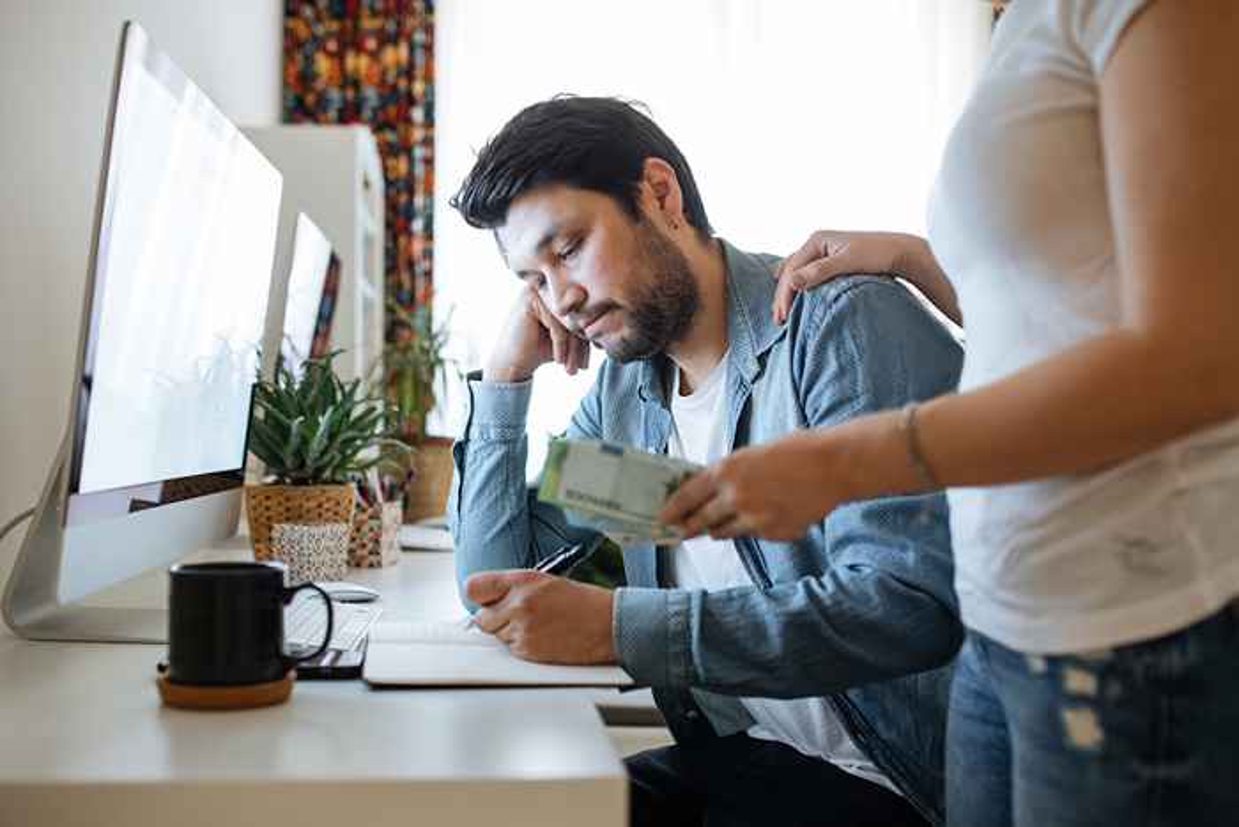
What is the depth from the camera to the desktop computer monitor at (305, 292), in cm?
243.3
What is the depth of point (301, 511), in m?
1.750
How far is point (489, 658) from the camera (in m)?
1.047
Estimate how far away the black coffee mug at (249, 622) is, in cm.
90.1
